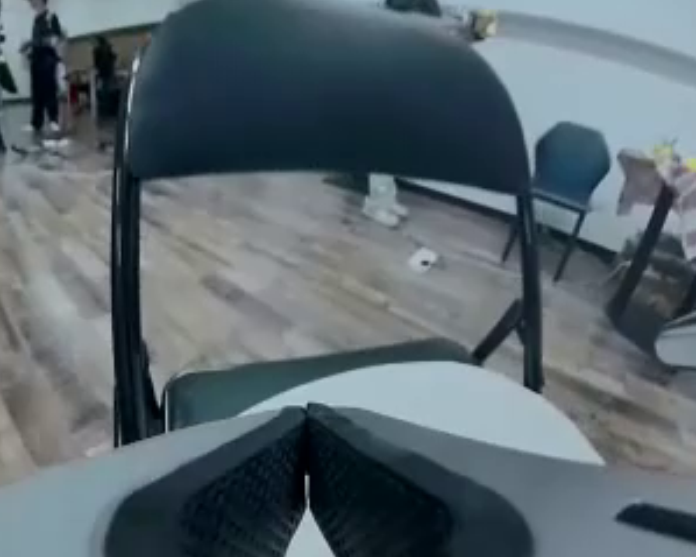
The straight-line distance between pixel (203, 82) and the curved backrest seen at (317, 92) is 0.096 metres.
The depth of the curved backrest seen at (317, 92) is 0.269 metres.
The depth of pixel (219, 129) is 0.238 metres.
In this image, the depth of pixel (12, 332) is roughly 0.723 metres.
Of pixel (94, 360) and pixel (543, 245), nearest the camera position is pixel (94, 360).
